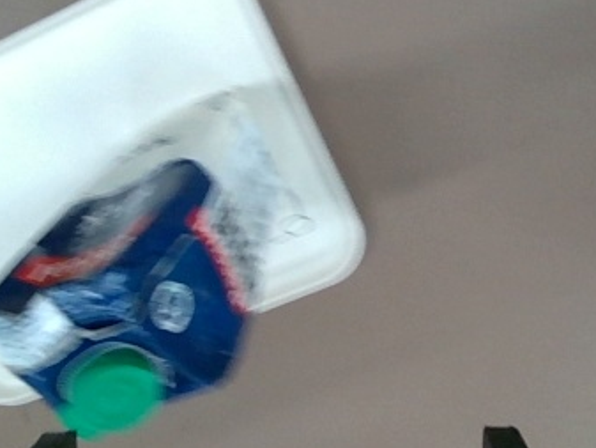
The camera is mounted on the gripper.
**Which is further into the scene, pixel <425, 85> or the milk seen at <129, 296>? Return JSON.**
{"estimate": "pixel <425, 85>"}

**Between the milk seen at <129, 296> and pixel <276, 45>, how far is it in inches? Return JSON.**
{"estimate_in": 8.2}

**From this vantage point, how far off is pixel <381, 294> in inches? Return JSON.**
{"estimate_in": 18.4}

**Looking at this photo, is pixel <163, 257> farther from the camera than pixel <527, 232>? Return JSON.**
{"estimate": false}

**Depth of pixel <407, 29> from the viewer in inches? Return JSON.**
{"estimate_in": 15.2}

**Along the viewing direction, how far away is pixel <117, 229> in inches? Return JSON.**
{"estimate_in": 10.3}

